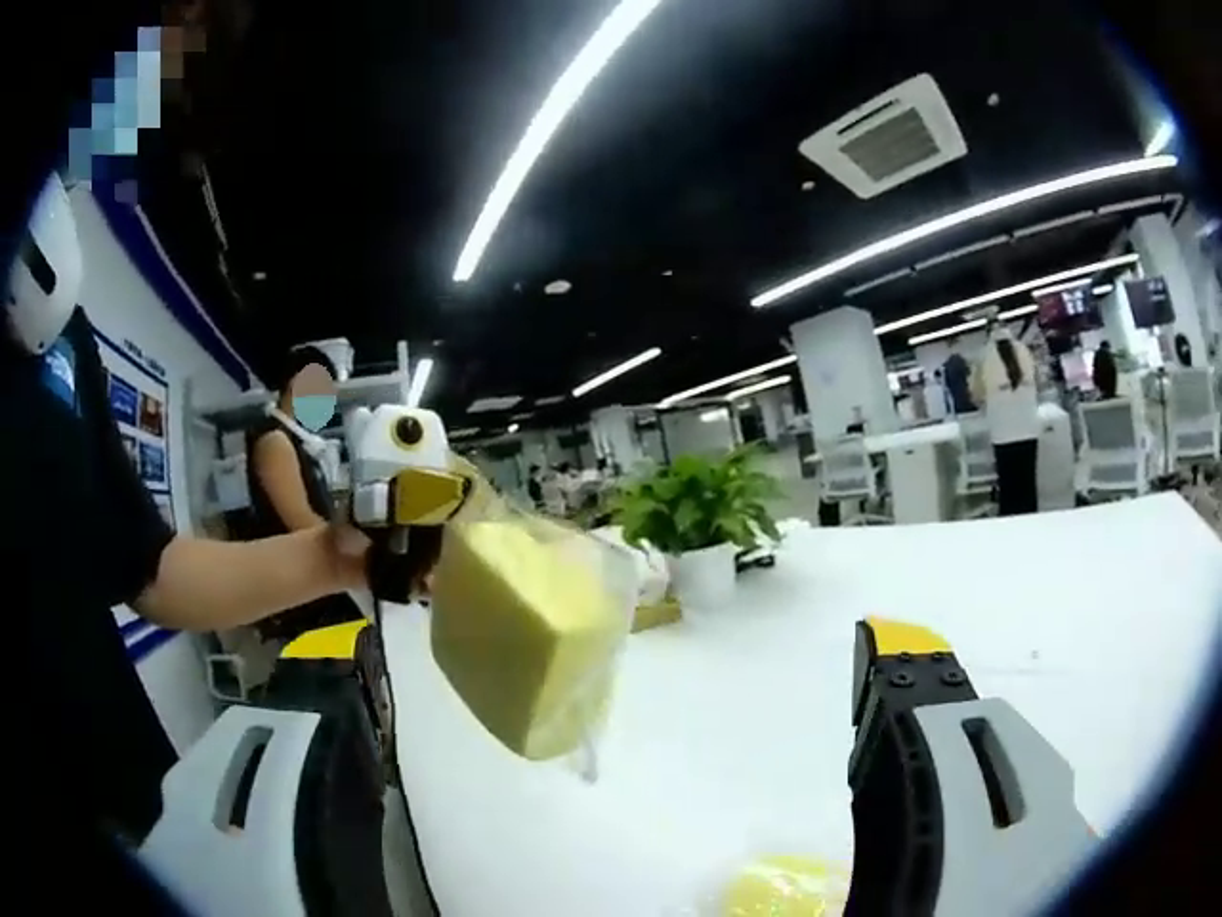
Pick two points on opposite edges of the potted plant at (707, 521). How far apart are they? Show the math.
True span ≈ 26.9 cm
Opposite edges: (663, 551), (772, 478)
Apparent span = √((772 − 663)² + (551 − 478)²) = 131 px
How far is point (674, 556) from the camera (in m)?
0.77
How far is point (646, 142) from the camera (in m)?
1.86
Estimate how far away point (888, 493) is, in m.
2.66
